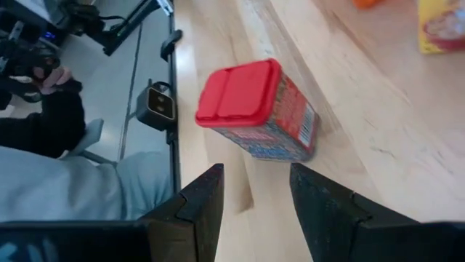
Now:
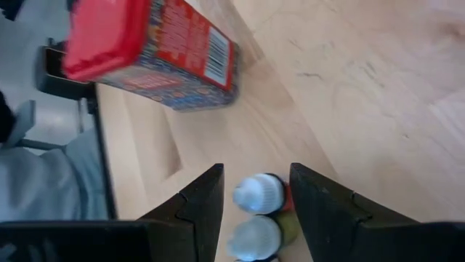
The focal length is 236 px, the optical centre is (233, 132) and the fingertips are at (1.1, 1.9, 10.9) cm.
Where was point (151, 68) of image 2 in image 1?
[267, 130]
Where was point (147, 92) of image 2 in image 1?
[240, 140]
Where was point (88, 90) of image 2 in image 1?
[172, 124]
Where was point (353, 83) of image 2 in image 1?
[424, 165]
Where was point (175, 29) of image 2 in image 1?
[287, 104]
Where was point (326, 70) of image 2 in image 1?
[398, 150]
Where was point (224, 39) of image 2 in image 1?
[312, 111]
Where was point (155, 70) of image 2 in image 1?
[268, 131]
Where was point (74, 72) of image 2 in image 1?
[200, 120]
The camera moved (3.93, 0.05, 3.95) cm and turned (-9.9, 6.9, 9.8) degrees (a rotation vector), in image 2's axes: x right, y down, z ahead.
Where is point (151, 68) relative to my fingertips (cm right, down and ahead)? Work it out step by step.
Match in image 1: (267, 130)
Lens distortion: small
Without the rotation = (267, 130) rotated by (9.9, -6.9, -9.8) degrees = (234, 86)
Disparity in x = 234 - 151 = 83 px
Pixels from centre = 234 - 233 = 1 px
Depth = (focal length · move right - pixels from centre · move ahead) / disparity = (236 · 3.93 - 1 · 3.95) / 83 = (927.48 - 3.95) / 83 = 923.53 / 83 = 11.1 cm
Right of the camera = (x - centre x) · depth / focal length = (151 - 233) · 11.1 / 236 = -3.9 cm
Down from the camera = (y - centre y) · depth / focal length = (68 - 132) · 11.1 / 236 = -3.0 cm
From the fingertips = (right, down, depth) - fingertips = (-3.9, -3.0, 11.1) - (1.1, 1.9, 10.9) = (-5.0, -4.9, 0.2) cm
Between the fingers? no
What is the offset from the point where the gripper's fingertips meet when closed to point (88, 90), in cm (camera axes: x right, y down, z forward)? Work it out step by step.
Match in image 1: (172, 124)
Lens distortion: small
Without the rotation = (172, 124) rotated by (9.9, -6.9, -9.8) degrees = (135, 95)
Disparity in x = 135 - 88 = 47 px
Pixels from centre = 135 - 233 = -98 px
Depth = (focal length · move right - pixels from centre · move ahead) / disparity = (236 · 3.93 - (-98) · 3.95) / 47 = (927.48 - (-387.1)) / 47 = 1314.58 / 47 = 28.0 cm
Right of the camera ≈ -17.5 cm
Down from the camera ≈ -5.0 cm
From the fingertips = (right, down, depth) - fingertips = (-17.5, -5.0, 28.0) - (1.1, 1.9, 10.9) = (-18.6, -6.9, 17.1) cm
Between the fingers? no
